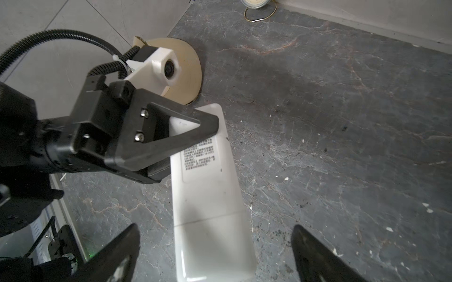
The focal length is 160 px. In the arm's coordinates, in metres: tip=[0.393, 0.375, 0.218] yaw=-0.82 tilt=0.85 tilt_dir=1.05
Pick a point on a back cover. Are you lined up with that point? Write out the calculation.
Back cover: at (212, 246)
Going straight down, the gripper lands at: (221, 228)
Offset right in the picture ≈ -0.006 m
Offset up in the picture ≈ -0.011 m
Picture right, in the arm's axes = (cos(yaw), sin(yaw)) = (cos(-0.82), sin(-0.82)) = (0.682, -0.731)
Picture up, in the arm's axes = (-sin(yaw), cos(yaw)) = (0.731, 0.682)
Move = offset right × picture right + offset up × picture up = -0.006 × (0.682, -0.731) + (-0.011) × (0.731, 0.682) = (-0.012, -0.003) m
Goal = tip + move = (0.393, 0.375) + (-0.012, -0.003) = (0.381, 0.372) m
Distance to move = √((-0.012)² + (-0.003)²) = 0.012 m
Lined up (within 0.02 m)? 0.012 < 0.02, so yes
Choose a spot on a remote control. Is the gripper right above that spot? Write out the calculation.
Remote control: at (210, 195)
Going straight down, the gripper lands at: (221, 228)
Offset right in the picture ≈ -0.008 m
Offset up in the picture ≈ 0.020 m
Picture right, in the arm's axes = (cos(yaw), sin(yaw)) = (cos(-0.82), sin(-0.82)) = (0.682, -0.731)
Picture up, in the arm's axes = (-sin(yaw), cos(yaw)) = (0.731, 0.682)
Move = offset right × picture right + offset up × picture up = -0.008 × (0.682, -0.731) + 0.020 × (0.731, 0.682) = (0.009, 0.019) m
Goal = tip + move = (0.393, 0.375) + (0.009, 0.019) = (0.402, 0.394) m
Distance to move = √(0.009² + 0.019²) = 0.021 m
Lined up (within 0.02 m)? 0.021 ≥ 0.02, so no
